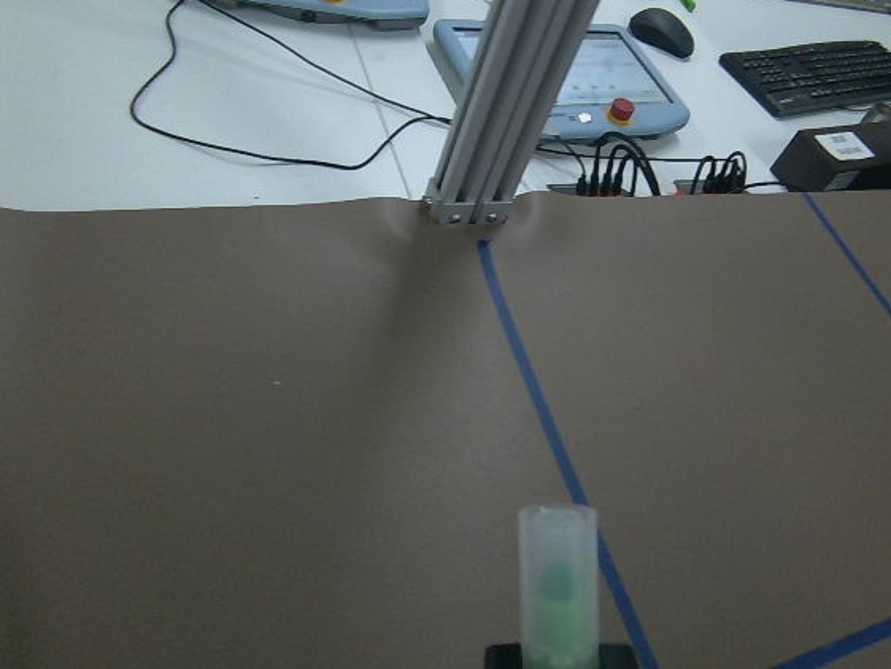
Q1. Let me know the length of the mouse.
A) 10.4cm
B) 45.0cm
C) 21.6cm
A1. A

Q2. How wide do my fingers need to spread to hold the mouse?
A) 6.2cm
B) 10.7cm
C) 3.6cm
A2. A

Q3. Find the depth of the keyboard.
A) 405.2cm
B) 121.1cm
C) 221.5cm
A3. B

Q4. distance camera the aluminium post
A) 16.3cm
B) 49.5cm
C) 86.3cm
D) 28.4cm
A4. B

